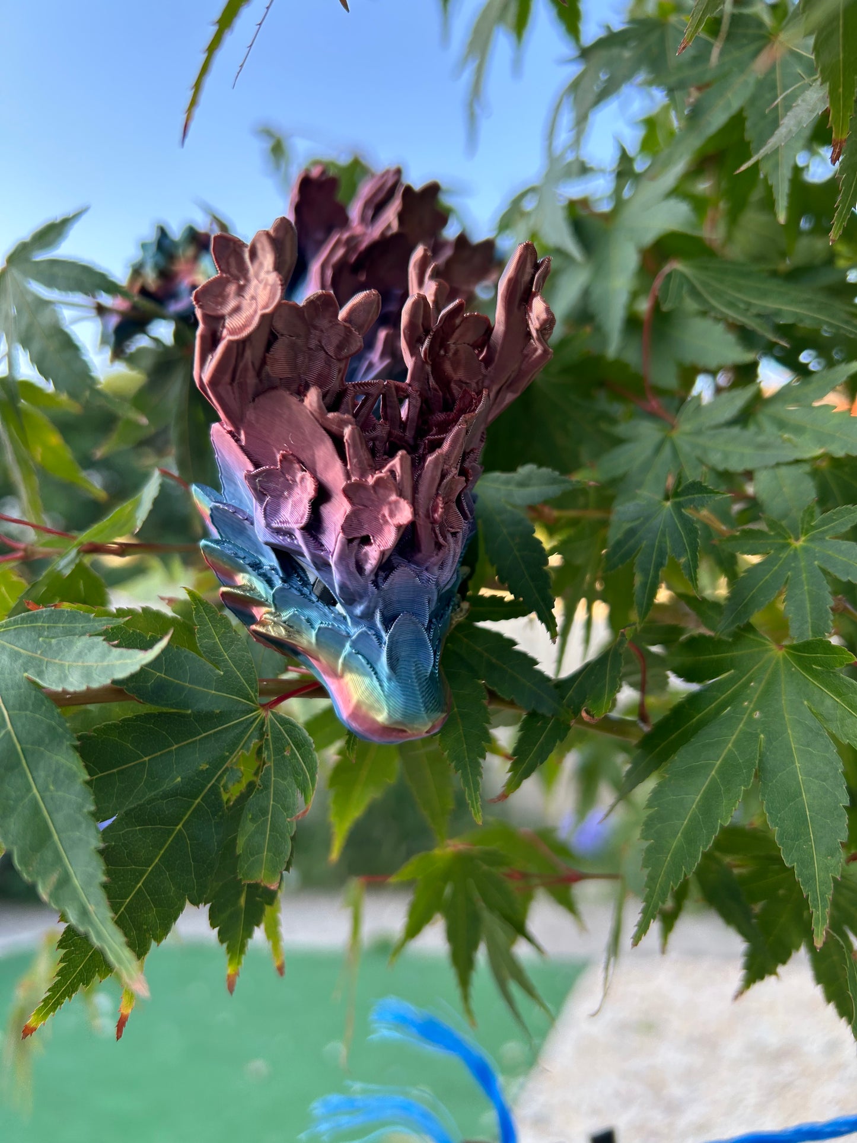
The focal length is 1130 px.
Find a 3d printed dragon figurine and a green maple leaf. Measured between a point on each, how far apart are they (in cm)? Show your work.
3d printed dragon figurine: at (359, 433), depth ~ 12.3 cm
Green maple leaf: at (184, 791), depth ~ 13.6 cm
Offset across the image ~ 4.7 cm
Depth offset = 13.6 - 12.3 = 1.3 cm
Distance = sqrt(offset across the image**2 + depth offset**2) = sqrt(4.7**2 + 1.3**2) = 4.9 cm
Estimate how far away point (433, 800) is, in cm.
18.4
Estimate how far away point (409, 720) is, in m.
0.132
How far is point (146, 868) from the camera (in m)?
0.131
